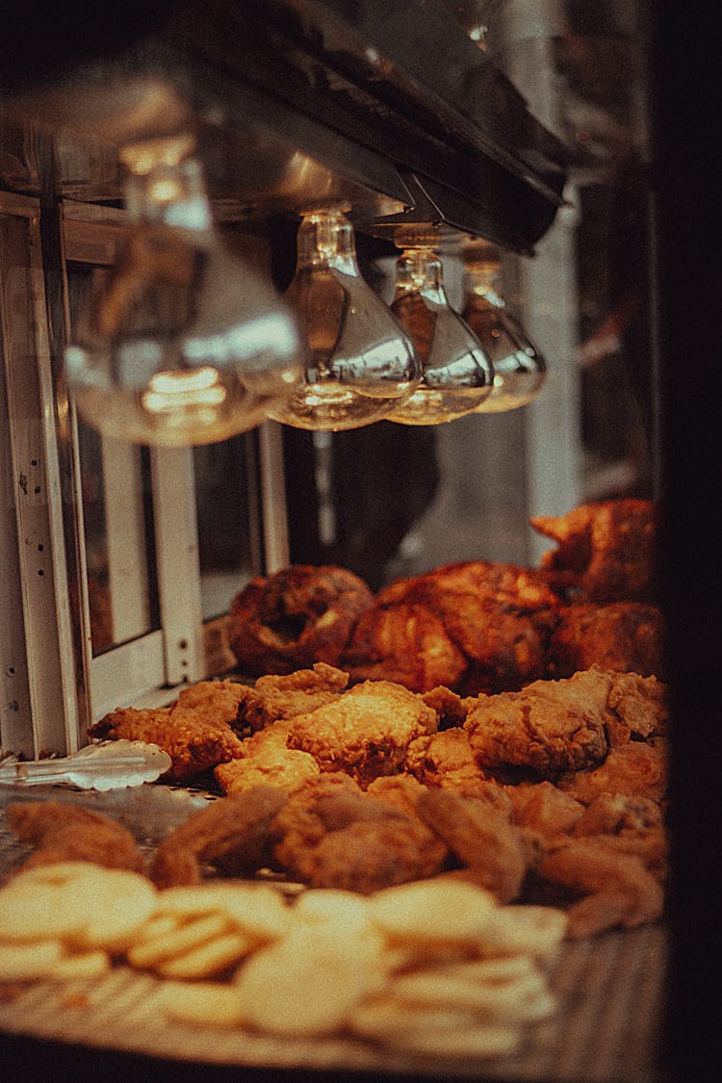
* **the hanging light fixture at x=180, y=319 width estimate:** 10 centimetres.
* **the hanging light fixture at x=180, y=319 observed depth:** 90 centimetres.
* **the hanging light fixture at x=180, y=319 size along longest axis:** 15 centimetres.
